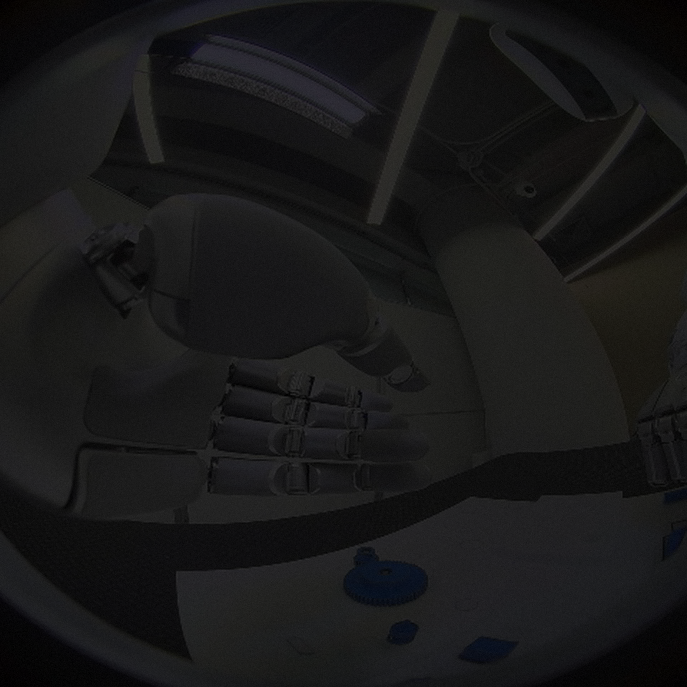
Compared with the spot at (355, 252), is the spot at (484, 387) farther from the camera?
No.
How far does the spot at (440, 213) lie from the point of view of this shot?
About 1.54 m.
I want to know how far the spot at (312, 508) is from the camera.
About 0.77 m.
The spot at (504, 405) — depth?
About 1.02 m.
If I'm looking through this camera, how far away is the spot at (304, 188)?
About 1.38 m.
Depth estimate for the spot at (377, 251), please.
About 1.86 m.
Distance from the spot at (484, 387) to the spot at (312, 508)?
About 1.10 m.
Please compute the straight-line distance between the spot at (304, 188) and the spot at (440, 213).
About 1.04 m.
